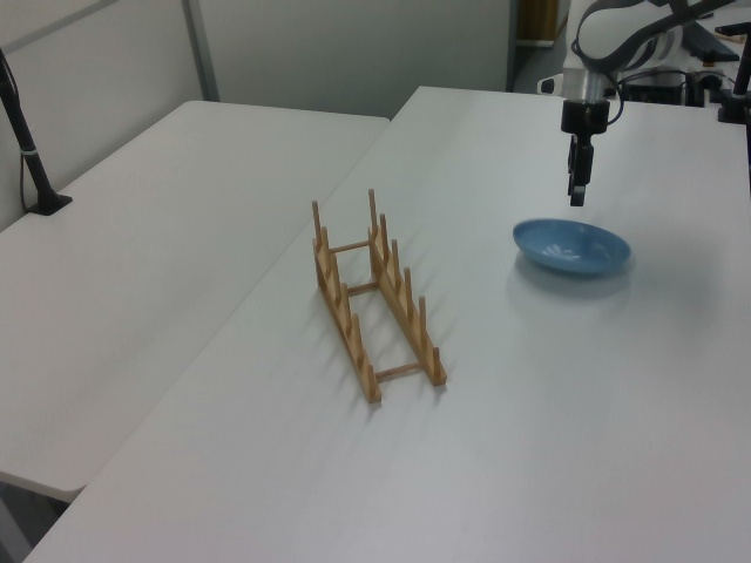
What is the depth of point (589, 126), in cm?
117.0
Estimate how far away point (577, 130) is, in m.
1.177
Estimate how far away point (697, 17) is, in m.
0.942
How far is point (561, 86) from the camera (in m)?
1.179
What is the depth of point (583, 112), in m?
1.165
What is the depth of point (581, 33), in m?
1.032
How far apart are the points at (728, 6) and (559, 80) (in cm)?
30.3
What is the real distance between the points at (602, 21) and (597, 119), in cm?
19.7
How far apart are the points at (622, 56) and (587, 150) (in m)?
0.181
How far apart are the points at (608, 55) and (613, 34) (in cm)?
2.9
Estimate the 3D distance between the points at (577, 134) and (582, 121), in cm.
2.2
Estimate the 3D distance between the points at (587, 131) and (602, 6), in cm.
21.8
